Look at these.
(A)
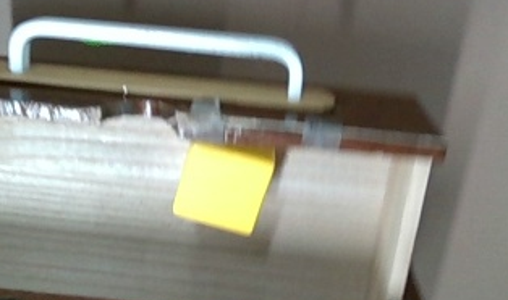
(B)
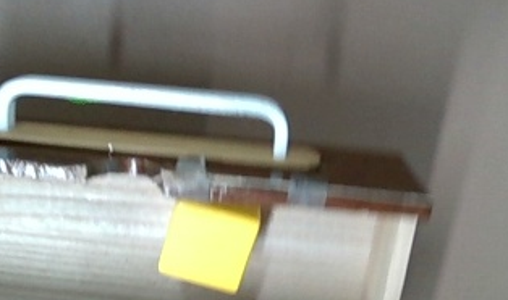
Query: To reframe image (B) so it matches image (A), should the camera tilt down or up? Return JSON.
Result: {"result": "down"}
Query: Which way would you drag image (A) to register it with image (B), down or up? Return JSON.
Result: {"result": "down"}
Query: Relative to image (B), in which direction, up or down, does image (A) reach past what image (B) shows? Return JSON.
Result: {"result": "down"}
